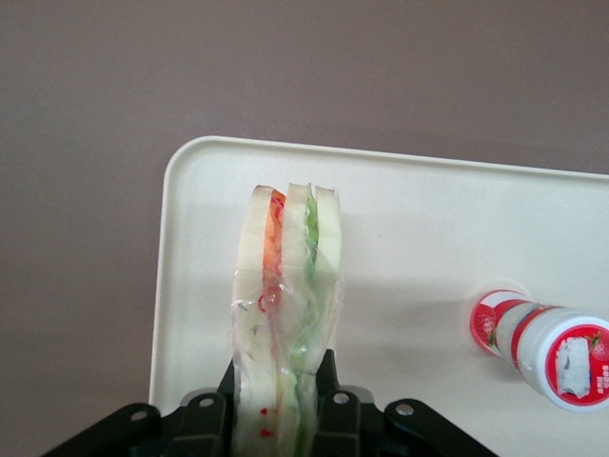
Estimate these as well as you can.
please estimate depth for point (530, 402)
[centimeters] 28.6 cm from the camera.
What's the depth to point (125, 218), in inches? It's roughly 10.5 in from the lens.
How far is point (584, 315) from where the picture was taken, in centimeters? It's about 20.3 cm away.
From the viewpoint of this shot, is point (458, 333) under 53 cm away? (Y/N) Y
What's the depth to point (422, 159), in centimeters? That's 26.6 cm.
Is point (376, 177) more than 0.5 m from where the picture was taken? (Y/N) N
